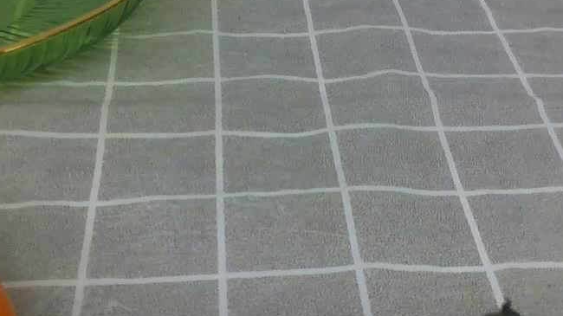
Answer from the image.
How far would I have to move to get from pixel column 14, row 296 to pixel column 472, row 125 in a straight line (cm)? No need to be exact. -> ~21 centimeters
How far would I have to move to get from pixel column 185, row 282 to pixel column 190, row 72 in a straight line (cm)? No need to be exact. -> ~13 centimeters
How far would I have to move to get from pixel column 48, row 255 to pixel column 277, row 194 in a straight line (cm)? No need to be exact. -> ~9 centimeters
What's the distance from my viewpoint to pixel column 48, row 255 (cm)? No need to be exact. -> ~28 centimeters
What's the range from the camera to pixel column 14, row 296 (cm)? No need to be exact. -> ~26 centimeters
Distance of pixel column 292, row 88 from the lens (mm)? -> ~368 millimeters
